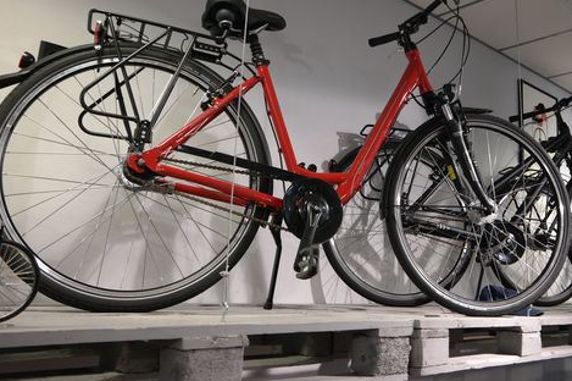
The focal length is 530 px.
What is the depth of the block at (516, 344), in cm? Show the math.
Edges: (497, 342), (541, 344)
Real size ≈ 16.0 cm
Size in pixels = √((541 - 497)² + (344 - 342)²) = 44 px
Distance from the camera = focal length · real size / size in pixels = 530 · 16.0 / 44 = 192.7 cm
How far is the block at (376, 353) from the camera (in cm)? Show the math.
Edges: (349, 355), (409, 357)
Real size ≈ 16.3 cm
Size in pixels = √((409 - 349)² + (357 - 355)²) = 60 px
Distance from the camera = focal length · real size / size in pixels = 530 · 16.3 / 60 = 144.0 cm
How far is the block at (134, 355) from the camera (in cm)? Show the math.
Edges: (101, 357), (159, 357)
Real size ≈ 14.7 cm
Size in pixels = 159 - 101 = 58 px
Distance from the camera = focal length · real size / size in pixels = 530 · 14.7 / 58 = 134.3 cm
